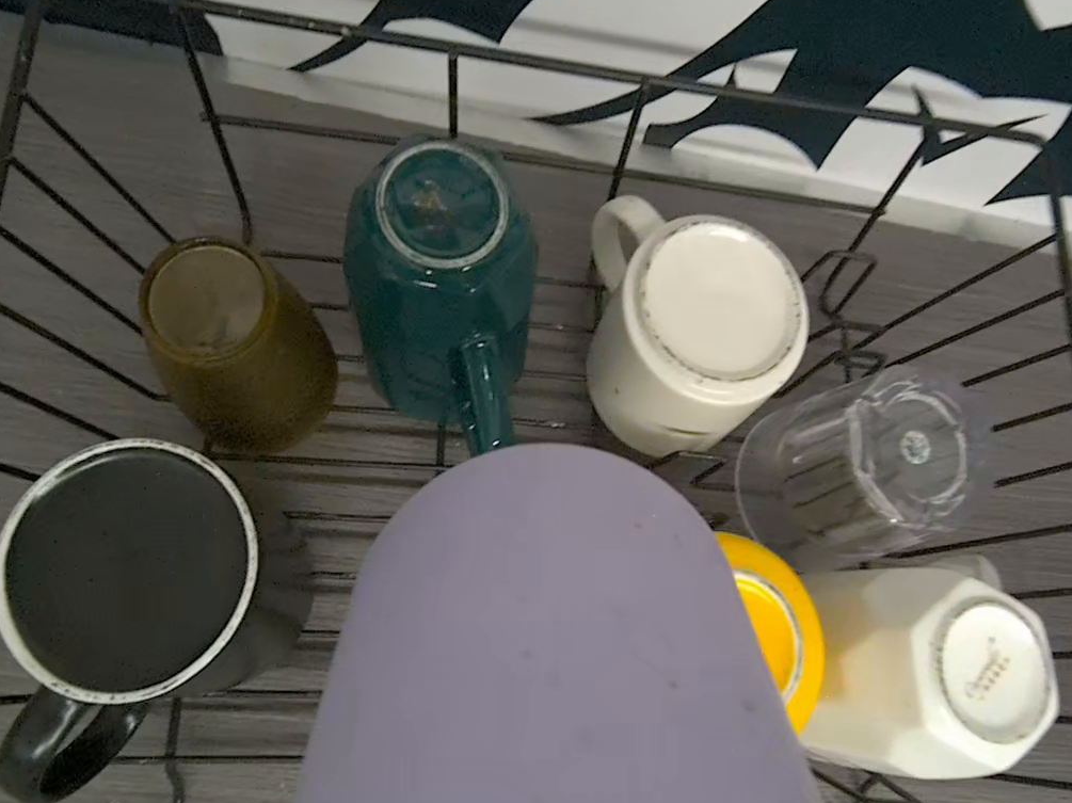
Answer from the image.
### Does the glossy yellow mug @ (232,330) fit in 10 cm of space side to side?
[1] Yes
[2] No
[1] Yes

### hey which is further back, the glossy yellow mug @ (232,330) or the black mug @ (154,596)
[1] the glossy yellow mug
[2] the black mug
[1] the glossy yellow mug

